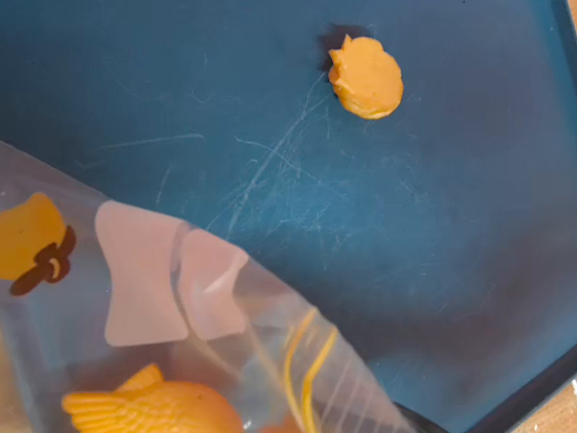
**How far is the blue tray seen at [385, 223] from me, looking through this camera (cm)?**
The depth is 24.5 cm.

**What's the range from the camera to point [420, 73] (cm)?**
About 27.2 cm.

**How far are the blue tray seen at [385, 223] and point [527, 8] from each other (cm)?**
Around 20.9 cm, point to point.

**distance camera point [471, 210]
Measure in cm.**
It's about 27.4 cm away.

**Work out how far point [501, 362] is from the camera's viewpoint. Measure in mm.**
Depth: 269 mm.

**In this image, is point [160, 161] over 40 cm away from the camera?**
no

